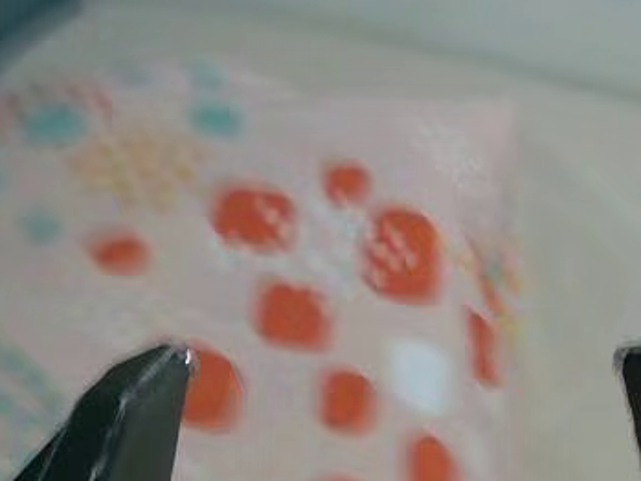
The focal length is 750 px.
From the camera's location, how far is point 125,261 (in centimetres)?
29.0

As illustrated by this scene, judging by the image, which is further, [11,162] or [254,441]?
[11,162]

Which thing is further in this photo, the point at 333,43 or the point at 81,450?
the point at 333,43

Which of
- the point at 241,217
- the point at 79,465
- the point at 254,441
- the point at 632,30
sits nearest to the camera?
the point at 79,465

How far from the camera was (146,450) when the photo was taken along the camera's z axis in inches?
3.66

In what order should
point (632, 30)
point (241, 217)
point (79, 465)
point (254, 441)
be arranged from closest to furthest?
point (79, 465) < point (254, 441) < point (241, 217) < point (632, 30)

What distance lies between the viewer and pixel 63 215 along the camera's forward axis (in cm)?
30.9

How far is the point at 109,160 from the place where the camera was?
342 mm

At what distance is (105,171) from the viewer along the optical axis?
0.335 metres

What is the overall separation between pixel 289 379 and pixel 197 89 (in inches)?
7.53

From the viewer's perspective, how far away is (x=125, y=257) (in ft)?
0.954

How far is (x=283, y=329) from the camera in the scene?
10.88 inches

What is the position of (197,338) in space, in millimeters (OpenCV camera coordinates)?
(-43, 35, 267)

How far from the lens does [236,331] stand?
0.272 m

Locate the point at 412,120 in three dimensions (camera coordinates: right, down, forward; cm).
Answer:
(4.8, -6.3, 39.3)

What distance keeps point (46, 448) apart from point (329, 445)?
0.174 m

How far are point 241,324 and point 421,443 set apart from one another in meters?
0.077

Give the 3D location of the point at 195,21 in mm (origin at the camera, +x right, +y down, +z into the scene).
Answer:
(-140, -247, 855)

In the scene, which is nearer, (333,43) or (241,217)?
(241,217)

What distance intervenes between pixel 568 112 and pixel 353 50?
0.826ft

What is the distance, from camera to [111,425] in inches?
3.38

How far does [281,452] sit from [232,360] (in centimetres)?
3.8

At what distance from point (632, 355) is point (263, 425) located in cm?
15.8
